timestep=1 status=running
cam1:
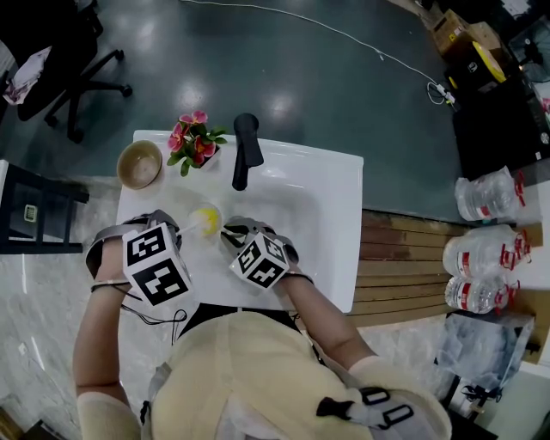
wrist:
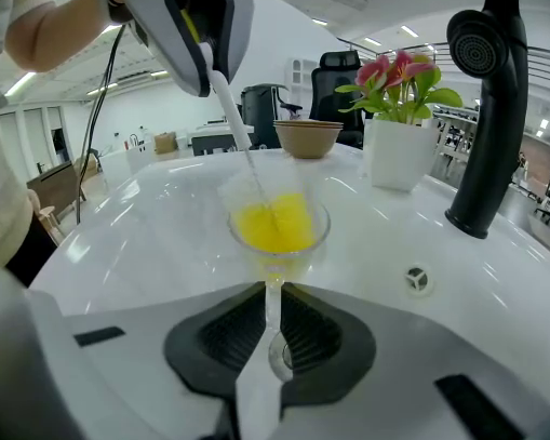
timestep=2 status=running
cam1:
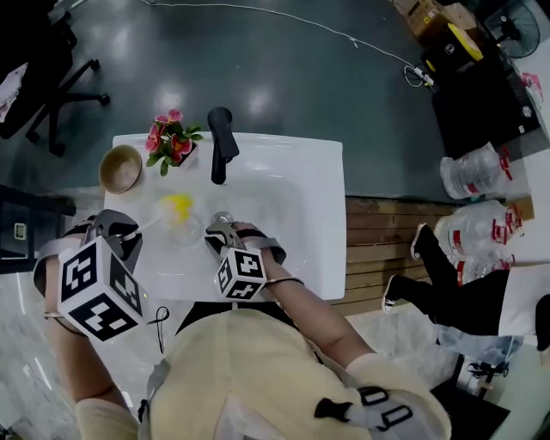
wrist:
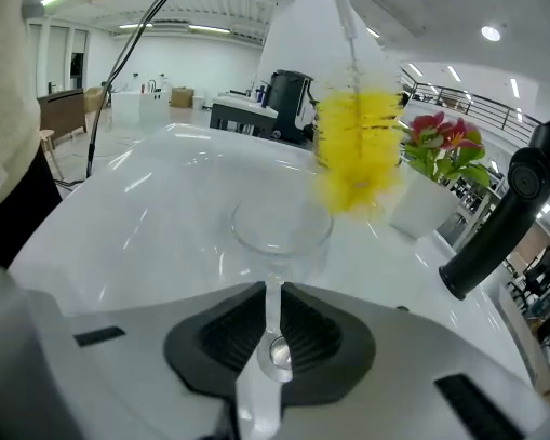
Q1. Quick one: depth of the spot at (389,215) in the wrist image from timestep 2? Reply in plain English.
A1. The spot at (389,215) in the wrist image from timestep 2 has a depth from the camera of 17.0 cm.

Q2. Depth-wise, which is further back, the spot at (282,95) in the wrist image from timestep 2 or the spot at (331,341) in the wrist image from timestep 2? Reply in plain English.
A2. Between the spot at (282,95) in the wrist image from timestep 2 and the spot at (331,341) in the wrist image from timestep 2, the more distant from the lens is the spot at (282,95) in the wrist image from timestep 2.

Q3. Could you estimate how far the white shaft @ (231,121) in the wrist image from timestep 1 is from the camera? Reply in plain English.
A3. The camera's distance to the white shaft @ (231,121) in the wrist image from timestep 1 comes out to 8.9 cm.

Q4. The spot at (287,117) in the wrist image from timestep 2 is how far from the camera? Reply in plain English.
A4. The camera's distance to the spot at (287,117) in the wrist image from timestep 2 comes out to 222.1 cm.

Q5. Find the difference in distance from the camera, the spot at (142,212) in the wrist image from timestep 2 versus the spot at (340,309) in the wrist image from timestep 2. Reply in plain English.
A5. The camera's distance to the spot at (142,212) in the wrist image from timestep 2 is greater than its distance to the spot at (340,309) in the wrist image from timestep 2 by 2.5 cm.

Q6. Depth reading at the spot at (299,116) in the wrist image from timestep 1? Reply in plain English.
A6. Measured from the camera, the spot at (299,116) in the wrist image from timestep 1 is 117.3 cm away.

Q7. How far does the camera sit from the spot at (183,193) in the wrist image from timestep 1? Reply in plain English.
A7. From the lens, the spot at (183,193) in the wrist image from timestep 1 is about 16.8 cm away.

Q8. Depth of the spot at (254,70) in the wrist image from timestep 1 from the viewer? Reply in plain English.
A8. Measured from the camera, the spot at (254,70) in the wrist image from timestep 1 is 227.1 cm away.

